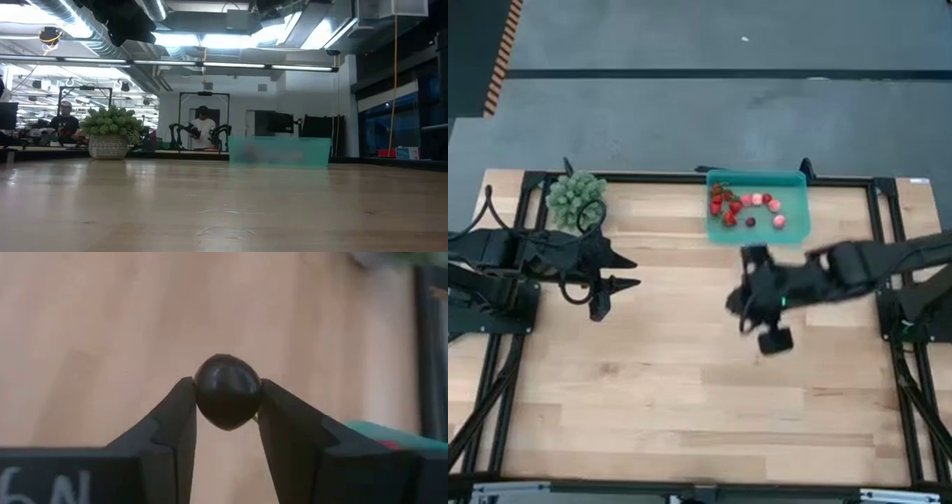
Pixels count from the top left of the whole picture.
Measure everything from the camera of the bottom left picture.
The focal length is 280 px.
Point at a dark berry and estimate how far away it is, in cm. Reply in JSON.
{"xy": [226, 392], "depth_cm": 9.4}
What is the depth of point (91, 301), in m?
0.35
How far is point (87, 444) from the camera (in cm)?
30.3
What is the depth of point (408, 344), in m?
0.48
